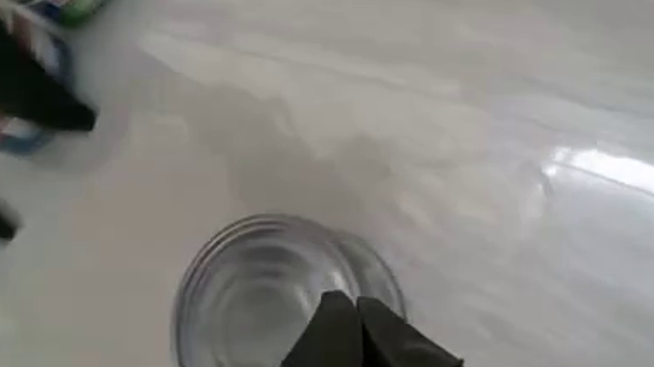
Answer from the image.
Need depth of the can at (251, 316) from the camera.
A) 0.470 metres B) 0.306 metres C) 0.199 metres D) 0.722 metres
C
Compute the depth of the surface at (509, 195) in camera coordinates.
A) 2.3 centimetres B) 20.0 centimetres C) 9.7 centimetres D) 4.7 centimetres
B
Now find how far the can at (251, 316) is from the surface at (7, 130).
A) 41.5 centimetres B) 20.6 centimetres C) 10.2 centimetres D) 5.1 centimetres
B
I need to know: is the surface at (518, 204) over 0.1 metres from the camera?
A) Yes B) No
A
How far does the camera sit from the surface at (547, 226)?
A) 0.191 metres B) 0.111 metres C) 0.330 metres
A
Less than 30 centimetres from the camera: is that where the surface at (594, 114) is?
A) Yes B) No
A
